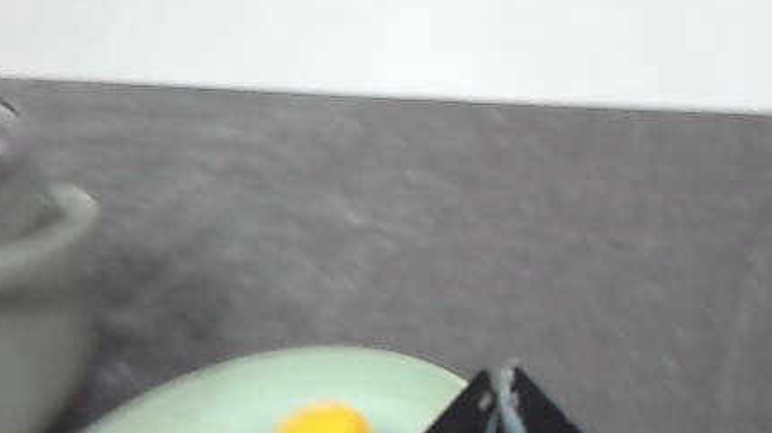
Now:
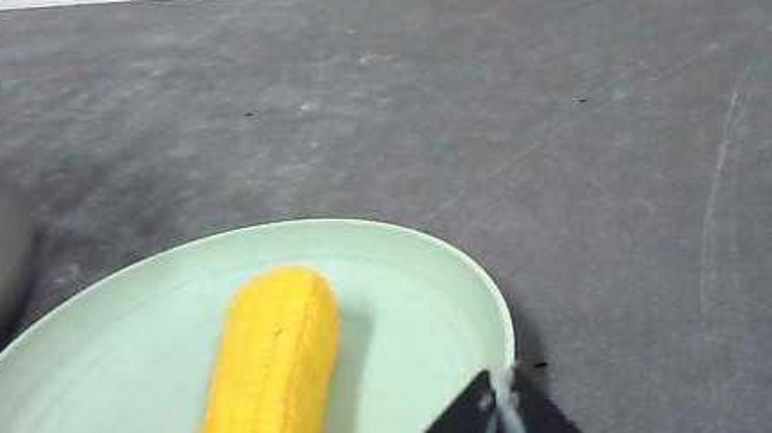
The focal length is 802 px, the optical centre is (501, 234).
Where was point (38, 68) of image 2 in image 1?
[106, 149]
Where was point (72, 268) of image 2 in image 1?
[122, 366]
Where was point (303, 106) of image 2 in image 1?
[352, 218]
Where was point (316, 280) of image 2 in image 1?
[354, 419]
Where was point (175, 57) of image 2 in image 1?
[235, 153]
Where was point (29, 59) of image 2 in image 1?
[98, 139]
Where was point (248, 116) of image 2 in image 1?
[299, 223]
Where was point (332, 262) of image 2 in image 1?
[369, 392]
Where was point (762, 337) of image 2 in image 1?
out of view
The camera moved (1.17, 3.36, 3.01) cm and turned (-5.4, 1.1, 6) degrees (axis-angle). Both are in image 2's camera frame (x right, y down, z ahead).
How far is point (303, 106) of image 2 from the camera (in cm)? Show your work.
In image 1: (352, 218)
Lens distortion: small
Without the rotation = (352, 218) rotated by (5.4, -1.1, -6) degrees = (330, 159)
Disparity in y = 159 - 106 = 53 px
Pixels from centre = 159 - 234 = -75 px
Depth = (focal length * move down - pixels from centre * move ahead) / disparity = (802 * 3.36 - (-75) * 3.01) / 53 = (2694.72 - (-225.75)) / 53 = 2920.47 / 53 = 55.1 cm
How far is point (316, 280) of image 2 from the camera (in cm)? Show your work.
In image 1: (354, 419)
Lens distortion: small
Without the rotation = (354, 419) rotated by (5.4, -1.1, -6) degrees = (357, 356)
Disparity in y = 356 - 280 = 76 px
Pixels from centre = 356 - 234 = 122 px
Depth = (focal length * move down - pixels from centre * move ahead) / disparity = (802 * 3.36 - 122 * 3.01) / 76 = (2694.72 - 367.22) / 76 = 2327.5 / 76 = 30.6 cm
